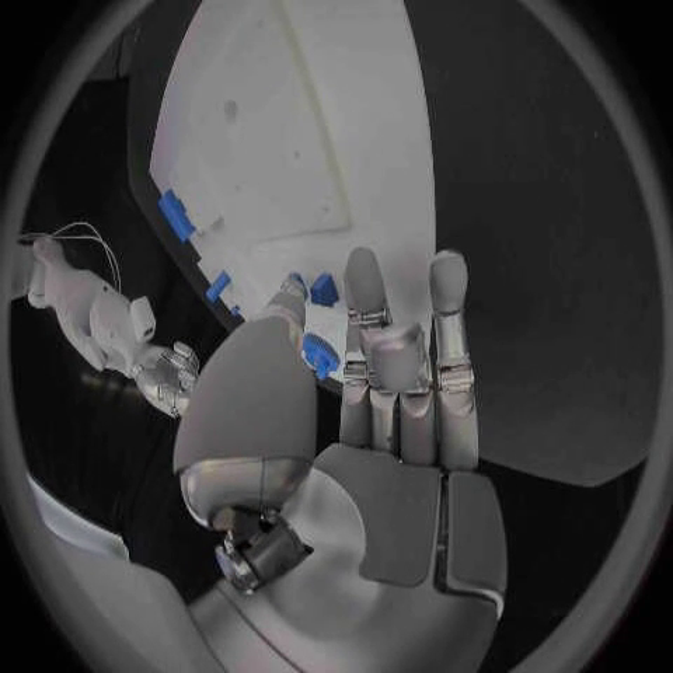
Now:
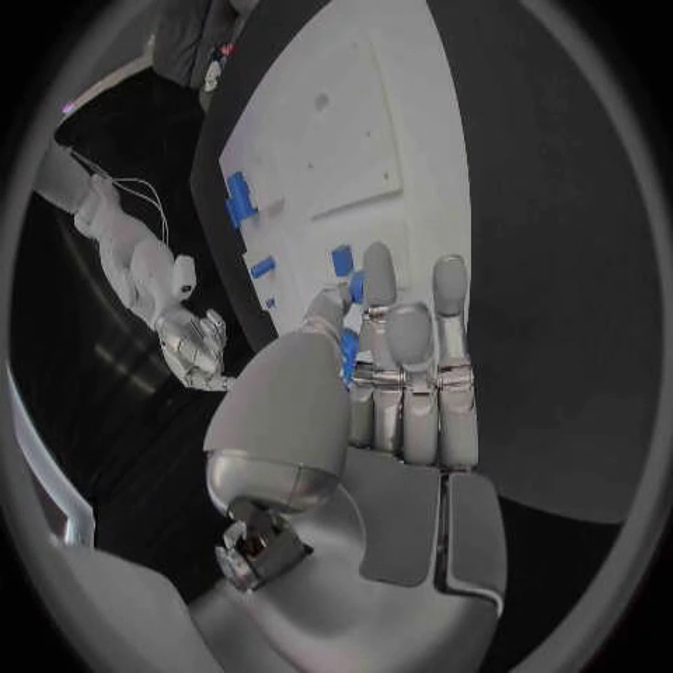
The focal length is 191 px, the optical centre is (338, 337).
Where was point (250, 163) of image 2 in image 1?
[178, 180]
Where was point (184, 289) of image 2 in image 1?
[146, 333]
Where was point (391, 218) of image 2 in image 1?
[340, 249]
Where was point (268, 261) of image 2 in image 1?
[223, 277]
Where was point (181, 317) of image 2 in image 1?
[152, 357]
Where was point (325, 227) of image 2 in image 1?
[272, 250]
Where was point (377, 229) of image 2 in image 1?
[326, 259]
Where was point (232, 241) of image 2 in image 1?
[185, 246]
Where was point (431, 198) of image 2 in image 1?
[386, 233]
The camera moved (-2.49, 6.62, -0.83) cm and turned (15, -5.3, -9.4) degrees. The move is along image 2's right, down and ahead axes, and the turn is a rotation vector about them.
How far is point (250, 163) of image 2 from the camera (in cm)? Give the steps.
Same point in image 1: (178, 180)
Lens distortion: too large to triangulate
Depth by eye ≈ 20.9 cm
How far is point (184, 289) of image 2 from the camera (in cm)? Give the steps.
Same point in image 1: (146, 333)
Lens distortion: too large to triangulate
Depth by eye ≈ 23.4 cm
